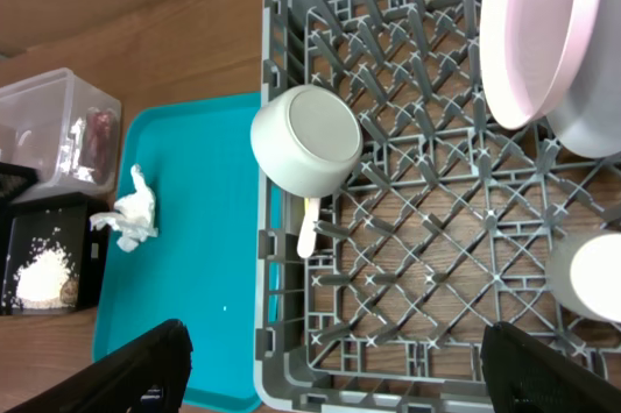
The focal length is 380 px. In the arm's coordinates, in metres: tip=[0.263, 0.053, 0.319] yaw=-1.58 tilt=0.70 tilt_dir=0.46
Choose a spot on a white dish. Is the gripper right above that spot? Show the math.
White dish: pixel (537, 26)
Where the gripper would land: (446, 291)
Error right in the picture ≈ 0.093 m
Error up in the picture ≈ 0.228 m
Picture right, in the arm's axes = (cos(yaw), sin(yaw)) = (cos(-1.58), sin(-1.58)) = (-0.009, -1.000)
Picture up, in the arm's axes = (-sin(yaw), cos(yaw)) = (1.000, -0.009)
Move = error right × picture right + error up × picture up = 0.093 × (-0.009, -1.000) + 0.228 × (1.000, -0.009) = (0.227, -0.095) m
New position = tip + move = (0.263, 0.053) + (0.227, -0.095) = (0.490, -0.042) m
Length of the move = √(0.227² + (-0.095)²) = 0.246 m
Lined up (within 0.02 m)? 0.246 ≥ 0.02, so no
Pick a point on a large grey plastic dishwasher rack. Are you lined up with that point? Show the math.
Large grey plastic dishwasher rack: pixel (459, 200)
Where the gripper would land: (446, 291)
Error right in the picture ≈ 0.017 m
Error up in the picture ≈ 0.093 m
Picture right, in the arm's axes = (cos(yaw), sin(yaw)) = (cos(-1.58), sin(-1.58)) = (-0.009, -1.000)
Picture up, in the arm's axes = (-sin(yaw), cos(yaw)) = (1.000, -0.009)
Move = error right × picture right + error up × picture up = 0.017 × (-0.009, -1.000) + 0.093 × (1.000, -0.009) = (0.093, -0.018) m
New position = tip + move = (0.263, 0.053) + (0.093, -0.018) = (0.356, 0.035) m
Length of the move = √(0.093² + (-0.018)²) = 0.095 m
Lined up (within 0.02 m)? 0.095 ≥ 0.02, so no
